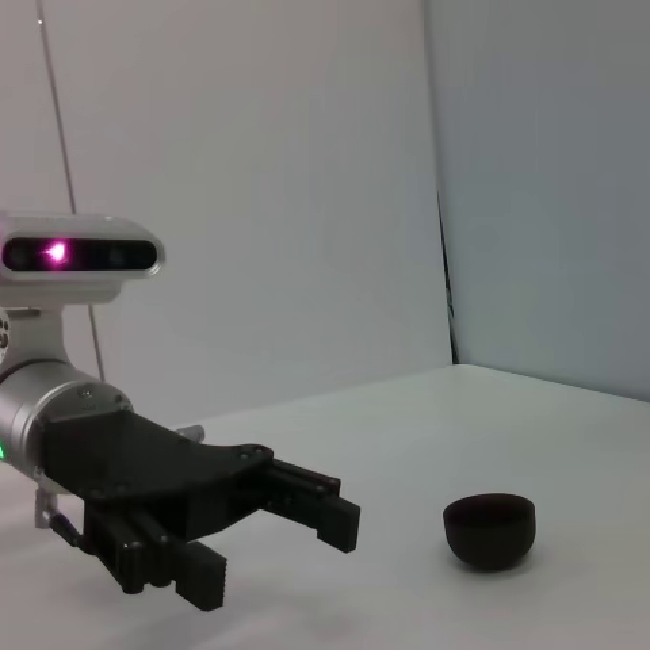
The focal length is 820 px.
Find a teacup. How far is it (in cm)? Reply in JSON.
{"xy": [489, 527], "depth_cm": 43.0}
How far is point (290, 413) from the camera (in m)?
0.86
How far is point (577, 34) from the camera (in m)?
0.74
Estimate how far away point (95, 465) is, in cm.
34.7
